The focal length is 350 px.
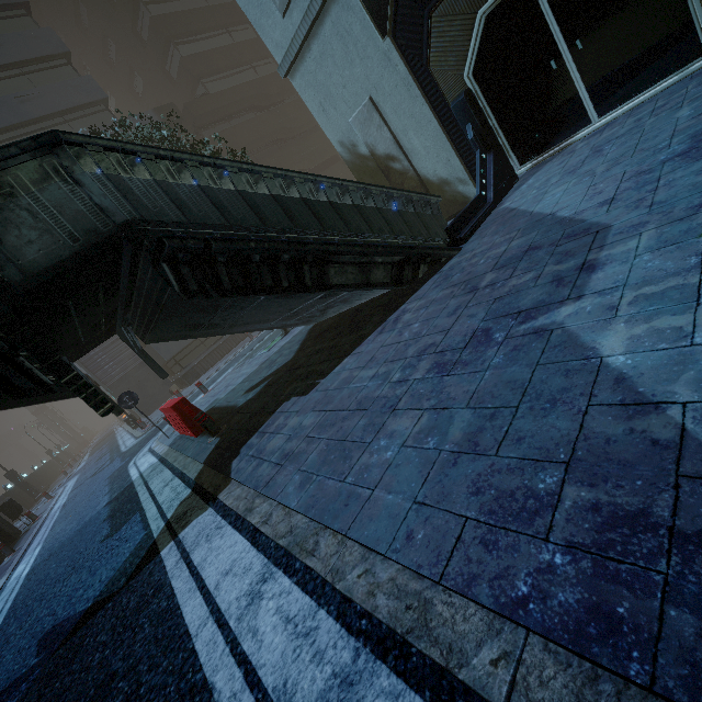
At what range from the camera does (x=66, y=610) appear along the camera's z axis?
4.75 metres

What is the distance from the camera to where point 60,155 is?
12.0 ft

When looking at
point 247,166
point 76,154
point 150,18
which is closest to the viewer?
point 76,154

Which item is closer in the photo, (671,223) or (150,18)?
(671,223)

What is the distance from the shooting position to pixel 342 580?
2.13m

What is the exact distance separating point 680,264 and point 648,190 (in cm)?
178

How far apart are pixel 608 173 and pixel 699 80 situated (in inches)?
109

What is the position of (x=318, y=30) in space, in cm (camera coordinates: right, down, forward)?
(-84, -831, 909)

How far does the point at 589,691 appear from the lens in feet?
3.74

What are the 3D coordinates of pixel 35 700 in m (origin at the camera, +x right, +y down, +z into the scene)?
(-3.03, 3.35, 3.37)

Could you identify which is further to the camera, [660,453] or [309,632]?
[309,632]

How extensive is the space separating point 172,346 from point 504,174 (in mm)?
20101

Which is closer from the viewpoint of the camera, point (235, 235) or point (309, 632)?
point (309, 632)

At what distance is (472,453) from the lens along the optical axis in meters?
2.25

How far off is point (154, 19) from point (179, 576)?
36.5 m

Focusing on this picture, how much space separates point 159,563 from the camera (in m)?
4.06

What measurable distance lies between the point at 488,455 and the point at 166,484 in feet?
21.7

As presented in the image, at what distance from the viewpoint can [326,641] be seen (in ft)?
6.34

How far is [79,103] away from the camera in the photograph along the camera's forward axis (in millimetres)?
21516

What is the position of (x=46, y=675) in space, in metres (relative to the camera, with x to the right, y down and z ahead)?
(-3.15, 3.35, 3.63)

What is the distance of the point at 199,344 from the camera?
74.1 feet

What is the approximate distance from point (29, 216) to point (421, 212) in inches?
231

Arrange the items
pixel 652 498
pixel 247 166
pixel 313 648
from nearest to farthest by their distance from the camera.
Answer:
pixel 652 498 → pixel 313 648 → pixel 247 166
